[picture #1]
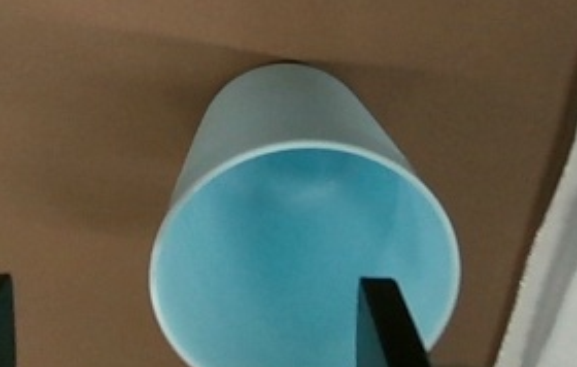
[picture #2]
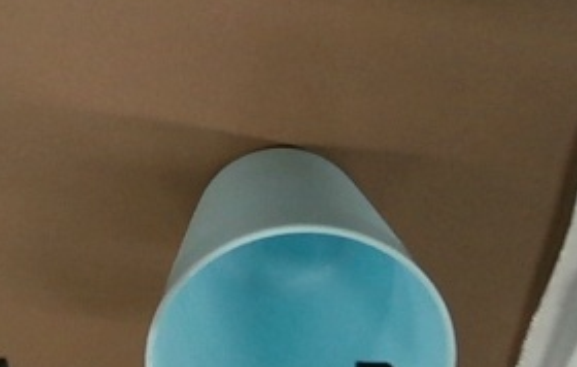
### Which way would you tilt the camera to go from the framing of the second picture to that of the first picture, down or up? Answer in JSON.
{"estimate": "down"}

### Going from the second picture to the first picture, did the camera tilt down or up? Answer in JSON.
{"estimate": "down"}

